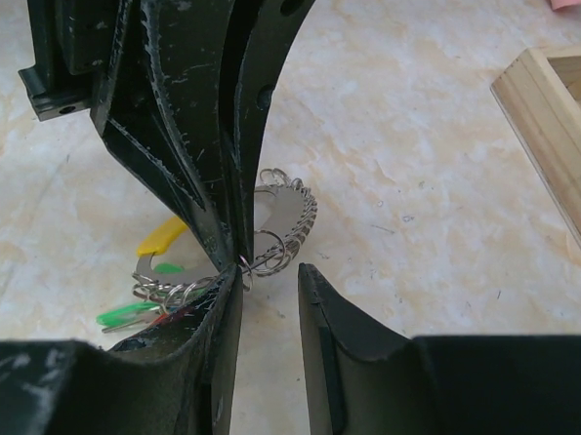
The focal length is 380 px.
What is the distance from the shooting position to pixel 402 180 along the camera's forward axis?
1.061ft

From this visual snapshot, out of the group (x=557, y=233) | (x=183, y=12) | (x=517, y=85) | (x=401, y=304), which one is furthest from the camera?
(x=517, y=85)

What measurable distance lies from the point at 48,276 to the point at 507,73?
1.407ft

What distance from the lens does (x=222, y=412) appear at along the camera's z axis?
88mm

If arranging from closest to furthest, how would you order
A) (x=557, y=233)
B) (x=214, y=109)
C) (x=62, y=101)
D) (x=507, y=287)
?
(x=214, y=109) → (x=62, y=101) → (x=507, y=287) → (x=557, y=233)

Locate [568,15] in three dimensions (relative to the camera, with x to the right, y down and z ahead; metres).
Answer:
(0.355, -0.259, 0.494)

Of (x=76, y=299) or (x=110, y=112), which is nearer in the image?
(x=110, y=112)

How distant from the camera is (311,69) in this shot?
353 mm

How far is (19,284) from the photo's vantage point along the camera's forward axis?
22.5cm

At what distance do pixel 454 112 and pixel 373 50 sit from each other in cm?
10.1

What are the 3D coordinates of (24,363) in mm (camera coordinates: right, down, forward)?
(-23, 12, 32)

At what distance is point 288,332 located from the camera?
0.821ft

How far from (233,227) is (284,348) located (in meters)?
0.125

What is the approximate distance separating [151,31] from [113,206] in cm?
20.0

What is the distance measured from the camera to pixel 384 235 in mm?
297

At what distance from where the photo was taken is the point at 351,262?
0.922 feet

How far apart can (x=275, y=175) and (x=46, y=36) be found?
19.9 centimetres

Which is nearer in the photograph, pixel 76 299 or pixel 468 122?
pixel 76 299

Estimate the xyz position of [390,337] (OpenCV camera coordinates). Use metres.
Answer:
(0.021, 0.025, 0.080)

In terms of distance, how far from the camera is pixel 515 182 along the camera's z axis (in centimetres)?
35.2

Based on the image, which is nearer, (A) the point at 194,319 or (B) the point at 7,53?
(A) the point at 194,319

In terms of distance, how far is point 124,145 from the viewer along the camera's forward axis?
0.157m

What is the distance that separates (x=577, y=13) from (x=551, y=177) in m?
0.302
